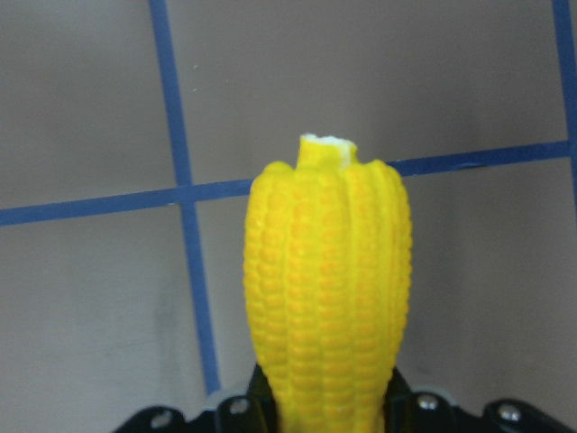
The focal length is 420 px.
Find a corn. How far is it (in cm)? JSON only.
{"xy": [327, 234], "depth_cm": 11.3}
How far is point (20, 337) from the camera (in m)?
0.254
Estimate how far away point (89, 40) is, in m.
0.245
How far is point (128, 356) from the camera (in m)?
0.254
